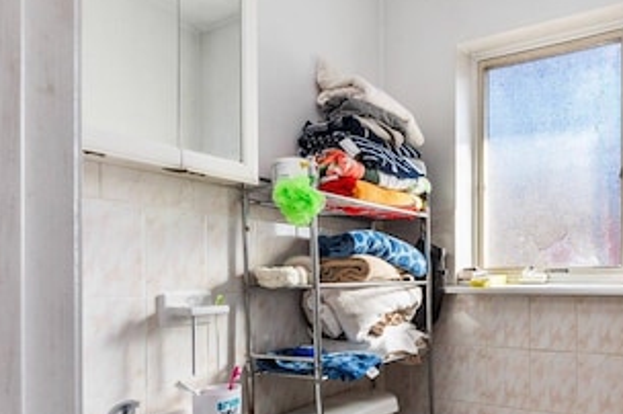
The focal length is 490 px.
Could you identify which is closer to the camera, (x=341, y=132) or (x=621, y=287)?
(x=621, y=287)

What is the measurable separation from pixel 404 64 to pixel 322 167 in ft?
2.29

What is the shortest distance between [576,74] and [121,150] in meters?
1.39

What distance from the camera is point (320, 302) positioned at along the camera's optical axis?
1.38m

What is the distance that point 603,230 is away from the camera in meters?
1.45

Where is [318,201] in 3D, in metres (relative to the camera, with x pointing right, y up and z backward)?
(0.03, 0.01, -1.29)

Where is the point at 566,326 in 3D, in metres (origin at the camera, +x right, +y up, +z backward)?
(0.79, -0.36, -1.35)

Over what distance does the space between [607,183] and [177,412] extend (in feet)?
4.66

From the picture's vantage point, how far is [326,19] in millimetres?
1762

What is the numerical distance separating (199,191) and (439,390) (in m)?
1.00

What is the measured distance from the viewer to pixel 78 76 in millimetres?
384

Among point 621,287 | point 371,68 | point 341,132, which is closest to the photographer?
point 621,287

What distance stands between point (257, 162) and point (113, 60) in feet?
1.19

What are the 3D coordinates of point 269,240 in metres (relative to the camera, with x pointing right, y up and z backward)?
(-0.10, -0.11, -1.47)

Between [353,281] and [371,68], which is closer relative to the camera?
[353,281]

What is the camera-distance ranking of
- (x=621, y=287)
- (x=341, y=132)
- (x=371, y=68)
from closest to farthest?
(x=621, y=287)
(x=341, y=132)
(x=371, y=68)

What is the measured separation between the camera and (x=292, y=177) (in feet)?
4.30

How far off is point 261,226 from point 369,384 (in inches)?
26.9

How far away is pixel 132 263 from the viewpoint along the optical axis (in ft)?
3.92

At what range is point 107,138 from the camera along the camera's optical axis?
114 centimetres

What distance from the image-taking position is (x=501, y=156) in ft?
5.70

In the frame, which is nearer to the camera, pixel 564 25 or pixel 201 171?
pixel 201 171

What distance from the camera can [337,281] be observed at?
138 centimetres
